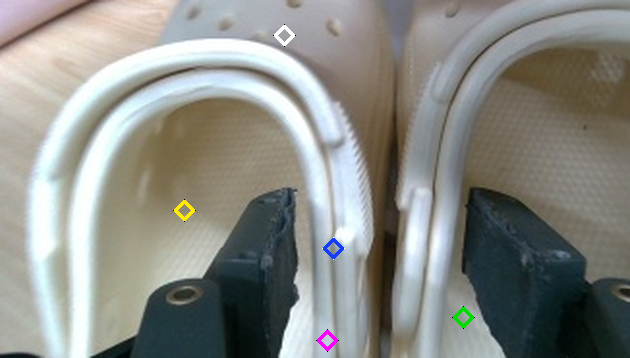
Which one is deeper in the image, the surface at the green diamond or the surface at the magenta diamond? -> surface at the green diamond
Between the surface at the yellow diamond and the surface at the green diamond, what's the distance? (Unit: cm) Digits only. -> 10.6
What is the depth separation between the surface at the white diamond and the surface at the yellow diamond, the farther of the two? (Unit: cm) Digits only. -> 2.8
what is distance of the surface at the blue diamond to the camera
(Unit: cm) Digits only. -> 9.0
